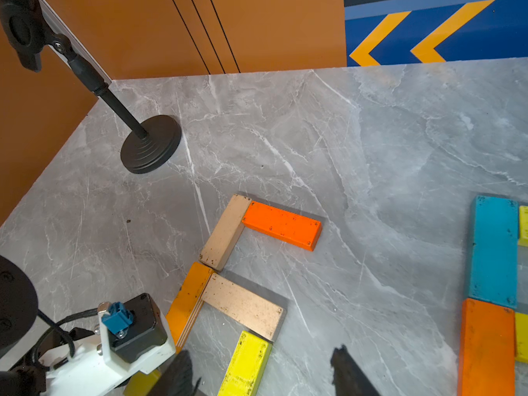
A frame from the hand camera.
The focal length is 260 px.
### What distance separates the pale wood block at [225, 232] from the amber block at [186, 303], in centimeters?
Just about 8.4 centimeters.

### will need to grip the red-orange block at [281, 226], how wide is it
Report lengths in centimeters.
Probably around 3.2 centimeters.

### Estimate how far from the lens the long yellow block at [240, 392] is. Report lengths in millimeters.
The long yellow block at [240, 392] sits about 227 millimeters away.

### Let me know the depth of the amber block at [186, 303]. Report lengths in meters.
It's roughly 0.283 meters from the lens.

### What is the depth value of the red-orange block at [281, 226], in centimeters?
Depth: 29.0 centimeters.

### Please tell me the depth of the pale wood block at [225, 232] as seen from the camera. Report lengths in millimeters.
Estimated at 310 millimeters.

